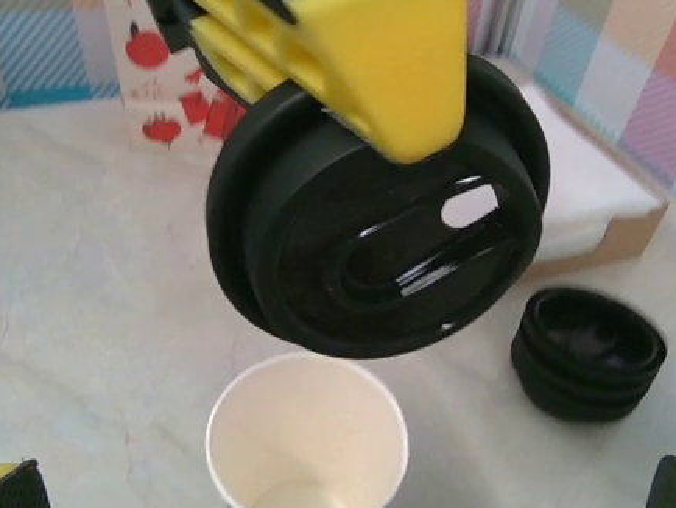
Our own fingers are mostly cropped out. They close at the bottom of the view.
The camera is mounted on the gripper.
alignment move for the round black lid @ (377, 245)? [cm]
You'd go 0.7 cm right and 1.3 cm up.
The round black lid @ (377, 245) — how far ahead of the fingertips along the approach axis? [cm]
About 6.4 cm, forward only.
